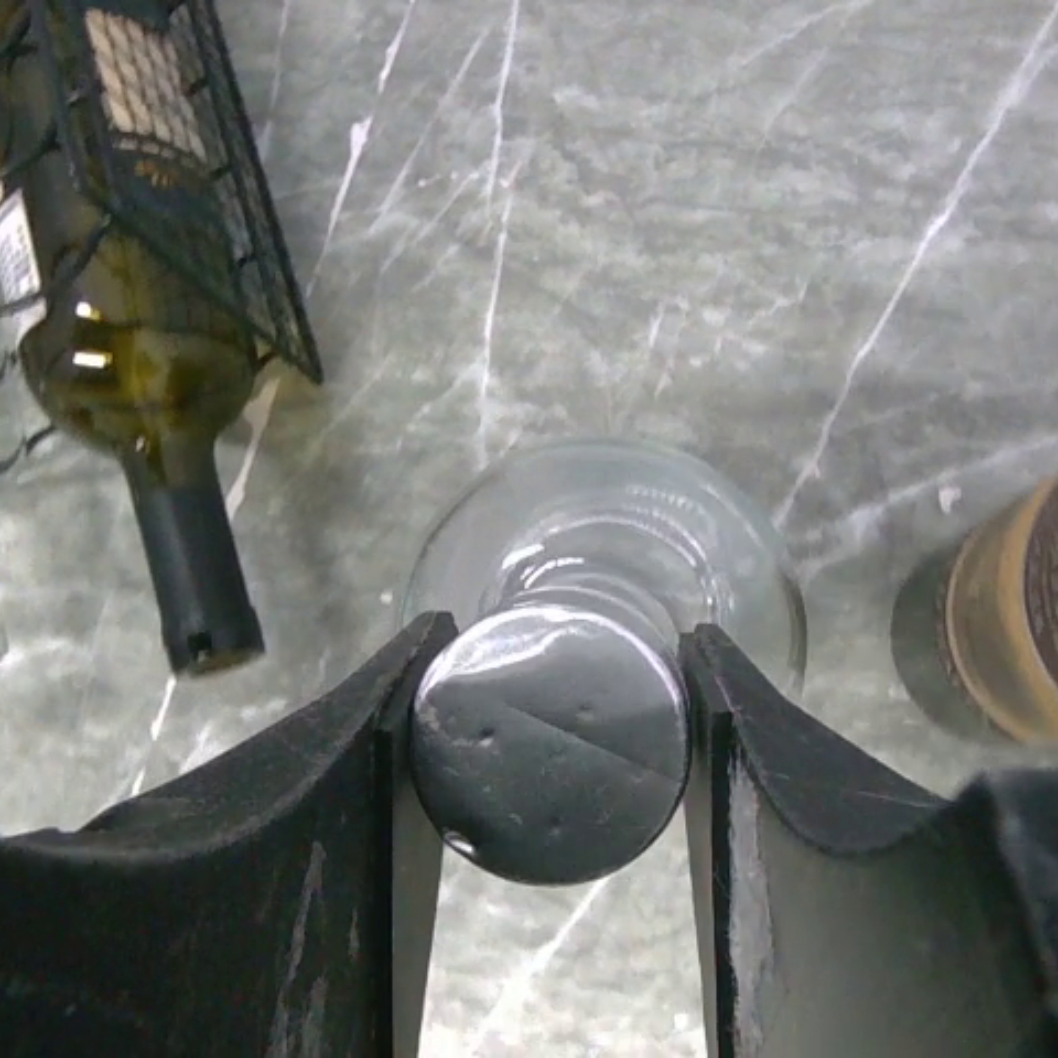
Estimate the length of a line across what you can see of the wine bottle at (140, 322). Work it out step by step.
Actual span ≈ 6.3 cm
Opposite edges: (19, 350), (217, 306)
Span in the image = √((217 - 19)² + (350 - 306)²) = 203 px
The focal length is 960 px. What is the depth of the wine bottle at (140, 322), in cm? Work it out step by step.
Distance from the camera = focal length · actual span / span in the image = 960 · 6.3 / 203 = 29.8 cm
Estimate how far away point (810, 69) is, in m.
0.38
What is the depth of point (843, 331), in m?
0.36
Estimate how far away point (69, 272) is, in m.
0.30
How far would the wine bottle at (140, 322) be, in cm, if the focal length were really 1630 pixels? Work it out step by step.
Distance from the camera = focal length · actual span / span in the image = 1630 · 6.3 / 203 = 50.6 cm
